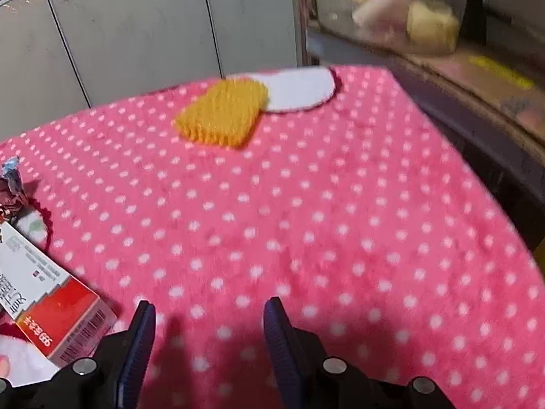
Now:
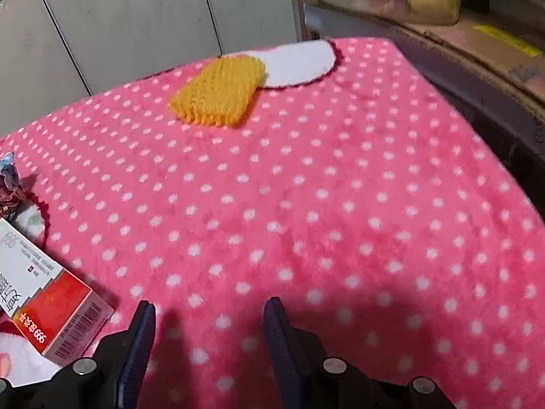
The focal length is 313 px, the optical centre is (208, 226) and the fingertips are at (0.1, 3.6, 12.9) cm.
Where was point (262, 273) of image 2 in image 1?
[261, 288]
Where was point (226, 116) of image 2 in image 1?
[229, 137]
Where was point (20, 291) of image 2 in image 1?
[25, 294]
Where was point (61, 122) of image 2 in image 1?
[64, 131]
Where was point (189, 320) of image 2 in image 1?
[191, 330]
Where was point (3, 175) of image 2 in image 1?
[7, 178]
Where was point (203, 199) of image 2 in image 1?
[205, 216]
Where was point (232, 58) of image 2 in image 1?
[236, 80]
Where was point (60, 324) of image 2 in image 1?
[65, 328]
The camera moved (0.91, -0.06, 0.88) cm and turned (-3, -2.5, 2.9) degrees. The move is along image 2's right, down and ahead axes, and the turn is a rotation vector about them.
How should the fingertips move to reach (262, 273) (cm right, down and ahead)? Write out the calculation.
Match in image 1: (261, 288)
Lens distortion: small
Without the rotation = (261, 288) rotated by (3, 2.5, -2.9) degrees = (277, 268)
Parallax in x = 277 - 262 = 15 px
Pixels from centre = 277 - 208 = 69 px
Depth = (focal length * move right - pixels from centre * move ahead) / parallax = (313 * 0.91 - 69 * 0.88) / 15 = (284.83 - 60.72) / 15 = 224.11 / 15 = 14.9 cm
Right of the camera = (x - centre x) * depth / focal length = (262 - 208) * 14.9 / 313 = 2.6 cm
Down from the camera = (y - centre y) * depth / focal length = (273 - 226) * 14.9 / 313 = 2.2 cm
Offset = (right, down, depth) - fingertips = (2.6, 2.2, 14.9) - (0.1, 3.6, 12.9) = (2.5, -1.4, 2.0) cm
Between the fingers? no
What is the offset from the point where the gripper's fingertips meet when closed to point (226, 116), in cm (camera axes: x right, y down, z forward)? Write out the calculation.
Match in image 1: (229, 137)
Lens distortion: small
Without the rotation = (229, 137) rotated by (3, 2.5, -2.9) degrees = (238, 117)
Parallax in x = 238 - 226 = 12 px
Pixels from centre = 238 - 208 = 30 px
Depth = (focal length * move right - pixels from centre * move ahead) / parallax = (313 * 0.91 - 30 * 0.88) / 12 = (284.83 - 26.4) / 12 = 258.43 / 12 = 21.5 cm
Right of the camera ~ 1.3 cm
Down from the camera ~ -8.0 cm
Offset = (right, down, depth) - fingertips = (1.3, -8.0, 21.5) - (0.1, 3.6, 12.9) = (1.2, -11.6, 8.6) cm
Between the fingers? no
